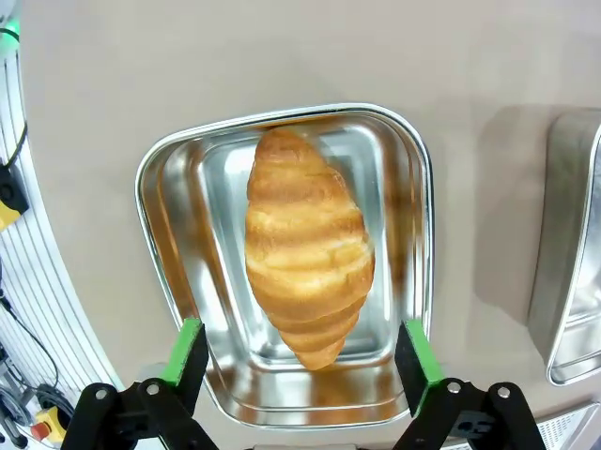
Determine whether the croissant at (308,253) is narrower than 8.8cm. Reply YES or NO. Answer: YES
